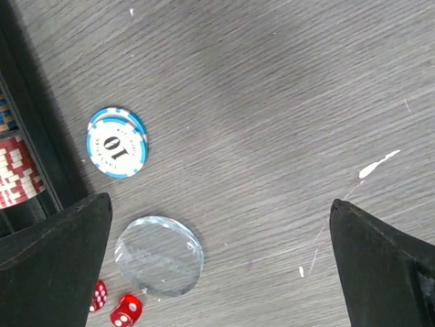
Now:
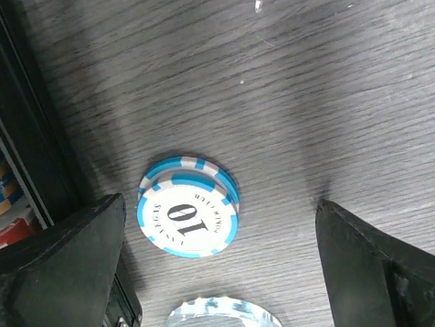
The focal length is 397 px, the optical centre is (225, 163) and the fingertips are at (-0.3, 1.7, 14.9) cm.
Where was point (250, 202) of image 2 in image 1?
[153, 134]
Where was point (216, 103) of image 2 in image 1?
[121, 70]
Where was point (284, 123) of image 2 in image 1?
[160, 77]
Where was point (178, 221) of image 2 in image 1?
[110, 149]
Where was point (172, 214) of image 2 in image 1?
[106, 145]
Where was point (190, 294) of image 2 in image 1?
[132, 215]
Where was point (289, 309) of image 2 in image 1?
[198, 222]
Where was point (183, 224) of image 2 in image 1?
[113, 152]
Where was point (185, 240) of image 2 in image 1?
[117, 164]
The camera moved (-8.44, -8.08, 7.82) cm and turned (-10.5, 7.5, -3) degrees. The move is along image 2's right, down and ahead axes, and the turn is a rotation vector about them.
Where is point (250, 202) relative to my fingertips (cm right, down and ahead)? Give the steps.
Match in image 1: (153, 134)
Lens distortion: small
Corrected for the turn = (153, 134) rotated by (10.5, -7.5, 3) degrees = (98, 51)
Shift in x = 98 - 250 = -152 px
Pixels from centre = 98 - 225 = -127 px
Depth = (focal length × move right - pixels from centre × move ahead) / shift = (397 × (-8.44) - (-127) × 7.82) / (-152) = (-3350.68 - (-993.14)) / (-152) = -2357.54 / (-152) = 15.5 cm
Right of the camera = (x - centre x) × depth / focal length = (250 - 225) × 15.5 / 397 = 1.0 cm
Down from the camera = (y - centre y) × depth / focal length = (202 - 163) × 15.5 / 397 = 1.5 cm
Offset = (right, down, depth) - fingertips = (1.0, 1.5, 15.5) - (-0.3, 1.7, 14.9) = (1.3, -0.2, 0.6) cm
Between the fingers? yes
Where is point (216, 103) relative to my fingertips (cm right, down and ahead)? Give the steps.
Match in image 1: (121, 70)
Lens distortion: small
Corrected for the turn = (121, 70) rotated by (10.5, -7.5, 3) degrees = (62, -25)
Shift in x = 62 - 216 = -154 px
Pixels from centre = 62 - 225 = -163 px
Depth = (focal length × move right - pixels from centre × move ahead) / shift = (397 × (-8.44) - (-163) × 7.82) / (-154) = (-3350.68 - (-1274.66)) / (-154) = -2076.02 / (-154) = 13.5 cm
Right of the camera = (x - centre x) × depth / focal length = (216 - 225) × 13.5 / 397 = -0.3 cm
Down from the camera = (y - centre y) × depth / focal length = (103 - 163) × 13.5 / 397 = -2.0 cm
Offset = (right, down, depth) - fingertips = (-0.3, -2.0, 13.5) - (-0.3, 1.7, 14.9) = (0.0, -3.7, -1.4) cm
Between the fingers? no
